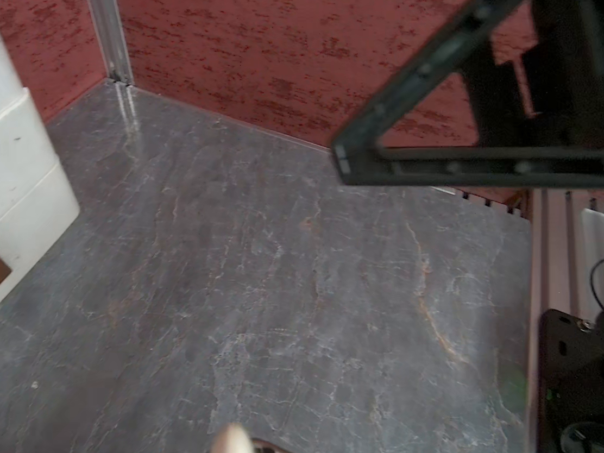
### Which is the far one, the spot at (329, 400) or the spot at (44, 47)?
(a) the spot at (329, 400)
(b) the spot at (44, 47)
b

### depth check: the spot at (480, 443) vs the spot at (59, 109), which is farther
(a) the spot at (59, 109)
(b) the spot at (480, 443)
a

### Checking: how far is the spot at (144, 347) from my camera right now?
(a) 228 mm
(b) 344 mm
b

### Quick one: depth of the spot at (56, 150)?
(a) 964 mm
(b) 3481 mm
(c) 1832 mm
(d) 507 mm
d

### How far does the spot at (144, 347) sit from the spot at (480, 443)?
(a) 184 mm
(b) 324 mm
b

